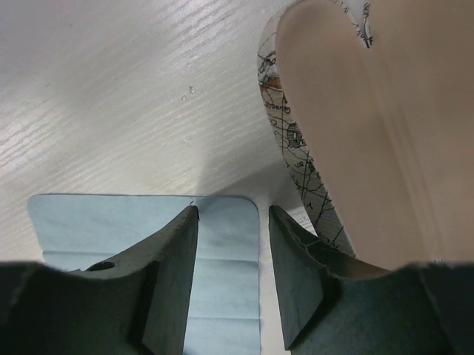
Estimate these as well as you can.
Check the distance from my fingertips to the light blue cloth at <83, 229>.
94 mm
